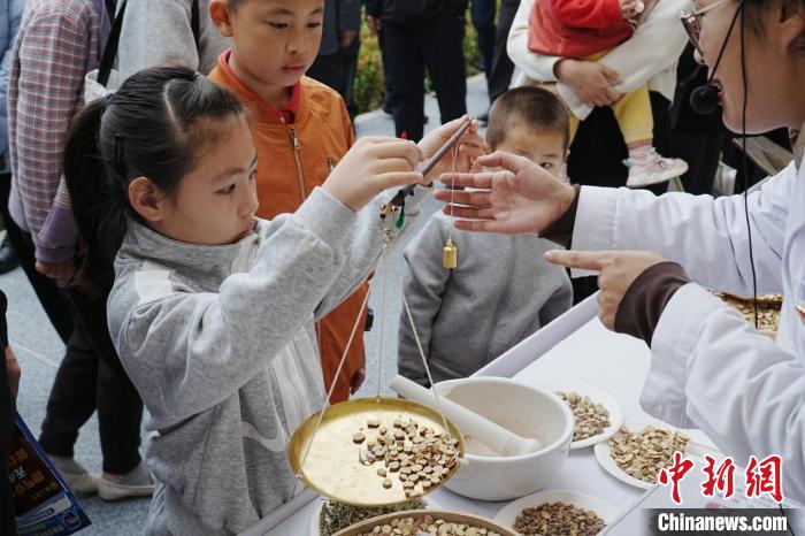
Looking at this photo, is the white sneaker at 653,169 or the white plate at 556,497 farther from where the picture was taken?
The white sneaker.

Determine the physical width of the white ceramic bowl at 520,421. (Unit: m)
0.176 m.

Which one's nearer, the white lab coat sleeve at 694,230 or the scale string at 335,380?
The scale string.

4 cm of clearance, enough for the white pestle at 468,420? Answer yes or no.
Yes.

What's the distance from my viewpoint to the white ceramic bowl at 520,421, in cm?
152.1 cm.

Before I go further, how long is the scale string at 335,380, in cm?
29.2 cm.

